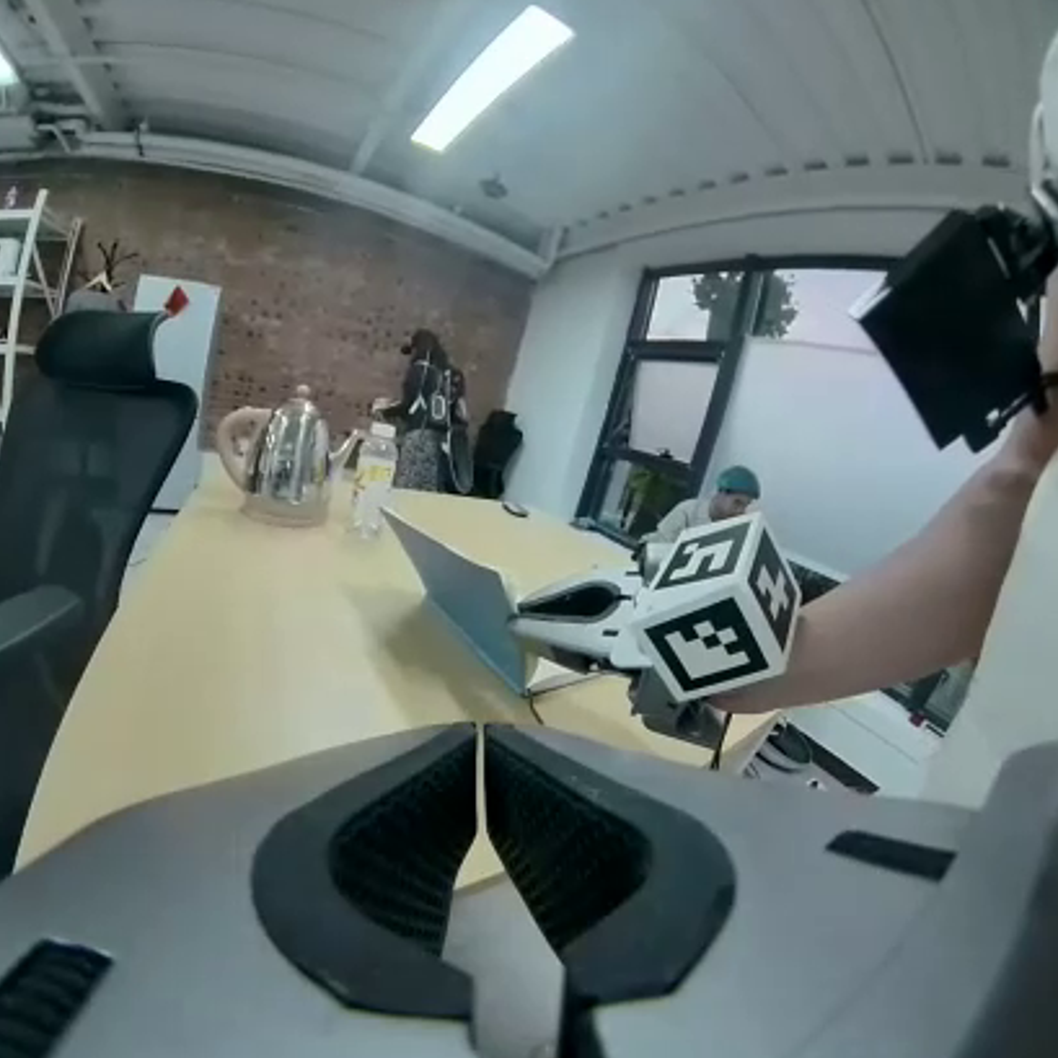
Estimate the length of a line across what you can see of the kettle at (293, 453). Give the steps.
Actual span ≈ 21.0 cm
Edge pixels: (273, 410), (324, 518)
Span in the image = sqrt((324 - 273)^2 + (518 - 410)^2) = 119 px
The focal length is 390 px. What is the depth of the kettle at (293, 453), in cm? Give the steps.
Depth = focal length * actual span / span in the image = 390 * 21.0 / 119 = 68.8 cm
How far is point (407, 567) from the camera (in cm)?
60.0
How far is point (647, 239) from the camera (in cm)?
245.1
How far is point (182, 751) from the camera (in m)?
0.212
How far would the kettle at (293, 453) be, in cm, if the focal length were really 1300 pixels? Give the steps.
Depth = focal length * actual span / span in the image = 1300 * 21.0 / 119 = 229.4 cm
